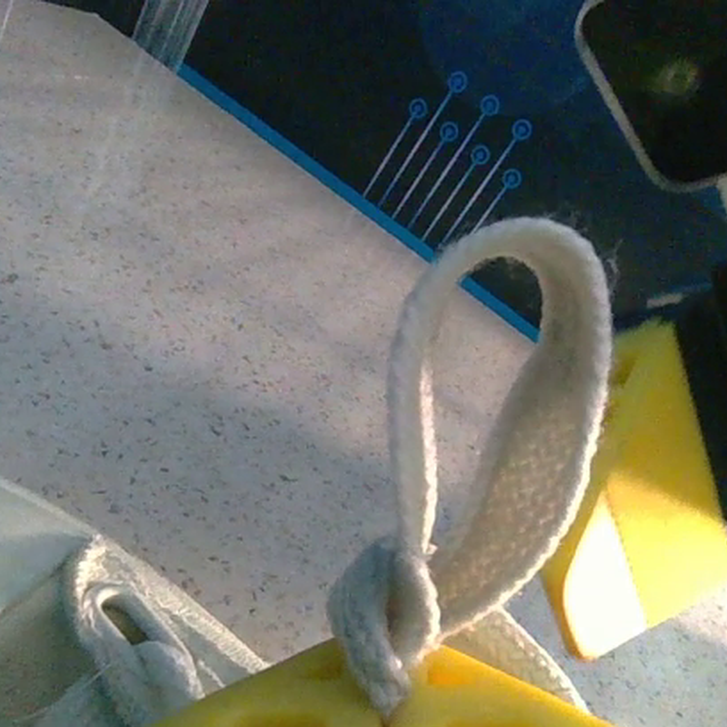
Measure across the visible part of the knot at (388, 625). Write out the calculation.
Real span ≈ 1.1 cm
Edge pixels: (342, 647), (437, 604)
Span in the image = √((437 − 342)² + (647 − 604)²) = 104 px
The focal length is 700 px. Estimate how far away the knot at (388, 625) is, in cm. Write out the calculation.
Distance = focal length × real span ÷ span in the image = 700 × 1.1 ÷ 104 = 7.4 cm
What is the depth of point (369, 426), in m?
0.332
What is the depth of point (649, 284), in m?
0.641
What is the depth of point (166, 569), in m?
0.201
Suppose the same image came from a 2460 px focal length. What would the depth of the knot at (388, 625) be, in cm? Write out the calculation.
Distance = focal length × real span ÷ span in the image = 2460 × 1.1 ÷ 104 = 26.0 cm
